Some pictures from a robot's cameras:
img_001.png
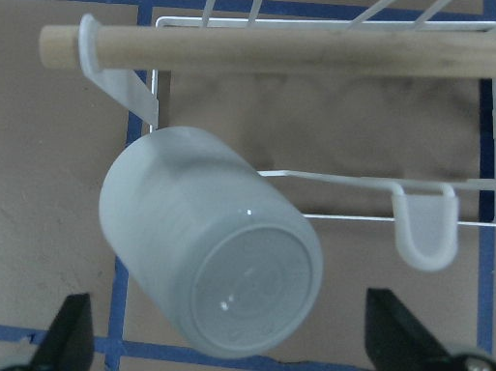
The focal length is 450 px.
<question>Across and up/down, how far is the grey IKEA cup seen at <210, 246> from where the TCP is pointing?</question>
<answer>Left by 0.6cm, up by 2.0cm.</answer>
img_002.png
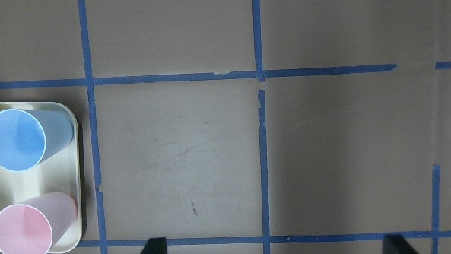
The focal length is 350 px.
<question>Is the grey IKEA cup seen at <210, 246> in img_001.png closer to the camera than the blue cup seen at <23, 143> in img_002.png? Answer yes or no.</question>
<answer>Yes.</answer>
